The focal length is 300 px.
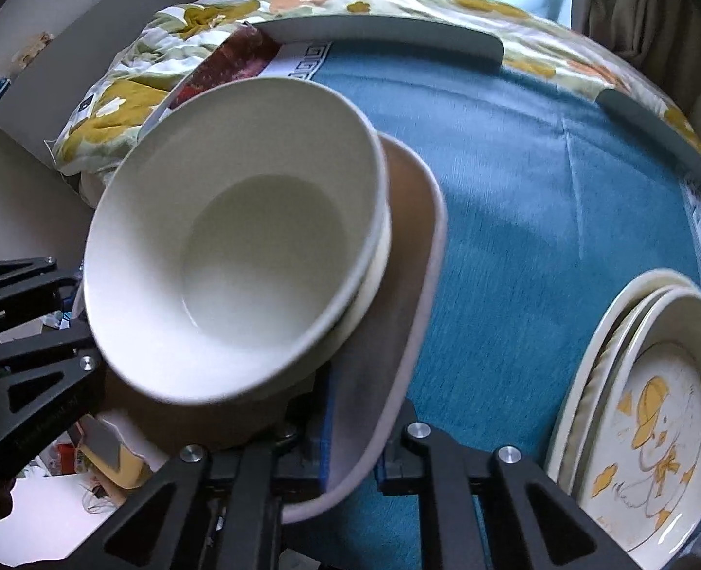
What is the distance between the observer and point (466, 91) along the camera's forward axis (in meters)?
0.191

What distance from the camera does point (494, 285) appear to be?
0.141 metres

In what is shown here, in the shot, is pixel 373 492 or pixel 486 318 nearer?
pixel 373 492

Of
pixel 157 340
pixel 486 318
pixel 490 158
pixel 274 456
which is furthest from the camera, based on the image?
pixel 490 158

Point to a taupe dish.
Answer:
(414, 236)

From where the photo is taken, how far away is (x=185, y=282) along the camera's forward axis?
0.409ft

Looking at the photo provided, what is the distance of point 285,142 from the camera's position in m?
0.113

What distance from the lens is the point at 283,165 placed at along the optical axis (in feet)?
0.403

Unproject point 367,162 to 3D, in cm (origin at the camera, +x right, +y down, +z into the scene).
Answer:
(0.5, -3.7, 8.6)

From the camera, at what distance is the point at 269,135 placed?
112 mm

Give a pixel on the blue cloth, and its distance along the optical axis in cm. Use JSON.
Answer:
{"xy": [541, 207], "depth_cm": 15.2}

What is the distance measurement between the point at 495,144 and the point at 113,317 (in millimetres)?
232

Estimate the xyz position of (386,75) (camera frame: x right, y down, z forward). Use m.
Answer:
(0.031, -0.178, 0.206)

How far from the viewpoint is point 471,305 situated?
0.139 m

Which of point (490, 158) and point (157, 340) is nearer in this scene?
point (157, 340)

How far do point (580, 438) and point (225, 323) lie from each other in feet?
0.506

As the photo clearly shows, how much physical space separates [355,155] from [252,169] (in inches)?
2.28

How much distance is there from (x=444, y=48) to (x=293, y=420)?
0.309m

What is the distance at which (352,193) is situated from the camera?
0.106 meters
